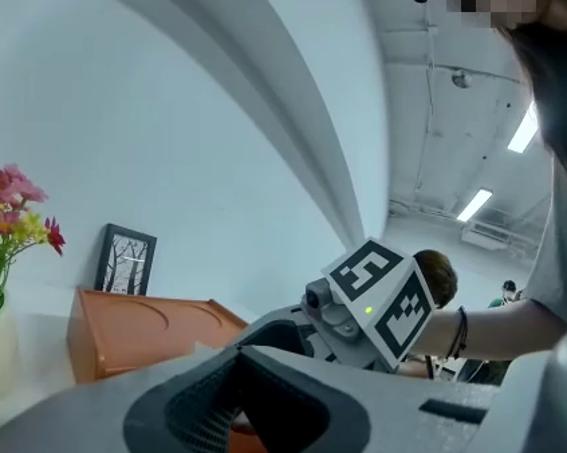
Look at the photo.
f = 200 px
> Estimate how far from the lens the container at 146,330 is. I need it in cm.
17.4 centimetres
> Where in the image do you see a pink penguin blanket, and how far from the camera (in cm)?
I don't see any pink penguin blanket in this image.
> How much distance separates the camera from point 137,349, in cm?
13.6 centimetres
